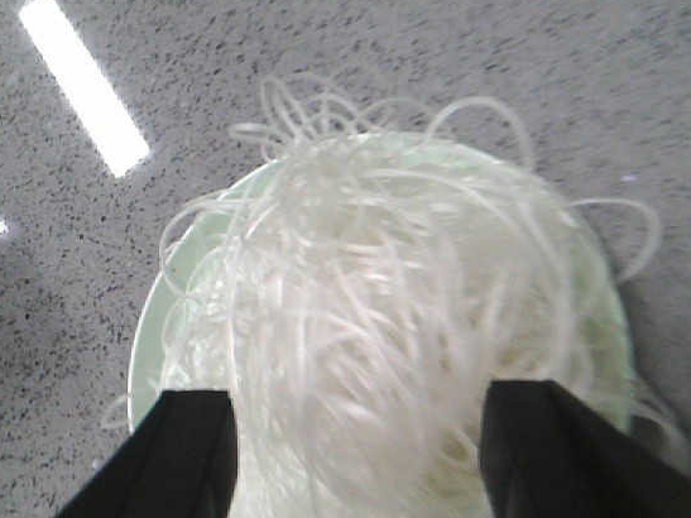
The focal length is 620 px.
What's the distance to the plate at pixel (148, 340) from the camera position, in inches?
10 in
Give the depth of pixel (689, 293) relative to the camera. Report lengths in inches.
9 in
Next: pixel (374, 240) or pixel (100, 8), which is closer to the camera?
pixel (374, 240)
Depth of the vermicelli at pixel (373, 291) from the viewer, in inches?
8 in
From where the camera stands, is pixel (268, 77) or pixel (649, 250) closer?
pixel (649, 250)
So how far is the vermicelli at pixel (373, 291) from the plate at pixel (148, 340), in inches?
4 in
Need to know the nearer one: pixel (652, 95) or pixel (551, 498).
pixel (551, 498)
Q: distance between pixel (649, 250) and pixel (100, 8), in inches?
11 in
